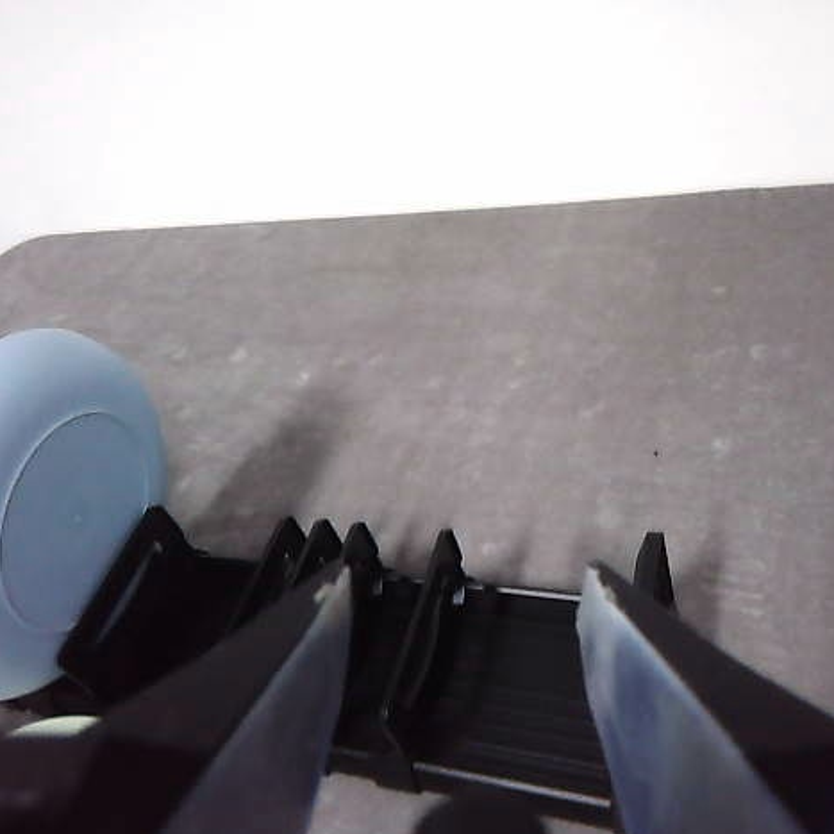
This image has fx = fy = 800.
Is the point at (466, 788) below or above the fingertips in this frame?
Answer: The point at (466, 788) appears below the fingertips in the frame.
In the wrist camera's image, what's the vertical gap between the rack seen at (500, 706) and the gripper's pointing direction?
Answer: The up/down offset of the rack seen at (500, 706) from the tool axis, in the gripper's frame, is 21.8cm down.
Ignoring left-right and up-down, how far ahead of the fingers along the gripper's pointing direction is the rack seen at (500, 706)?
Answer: Along where the gripper points, the separation between its tips and the rack seen at (500, 706) is 22.6cm.
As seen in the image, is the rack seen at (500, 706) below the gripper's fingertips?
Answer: Yes.
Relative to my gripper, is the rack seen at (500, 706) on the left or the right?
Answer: To center on the rack seen at (500, 706), the arm must translate right.
